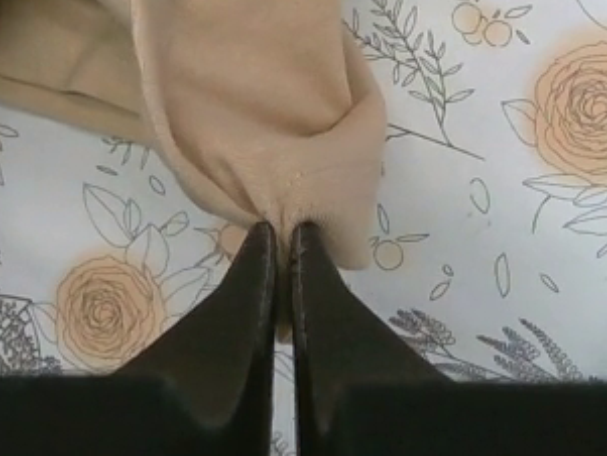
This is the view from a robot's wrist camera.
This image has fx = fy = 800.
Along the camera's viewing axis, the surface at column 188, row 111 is 16.6cm out.
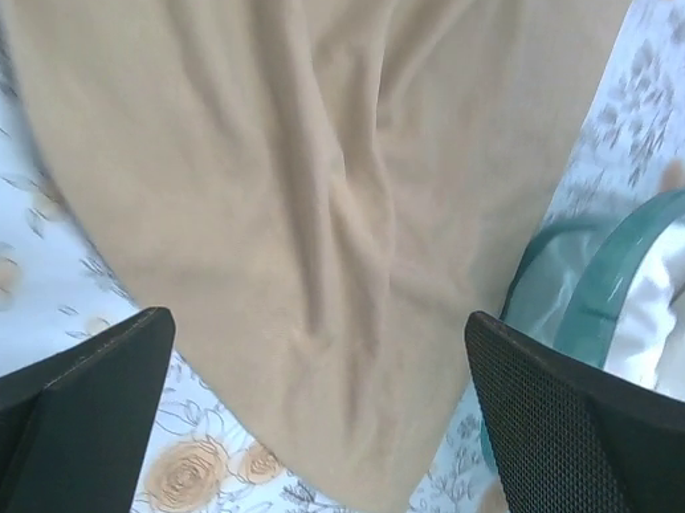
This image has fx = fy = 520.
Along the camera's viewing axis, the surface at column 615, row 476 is 7.6cm out.
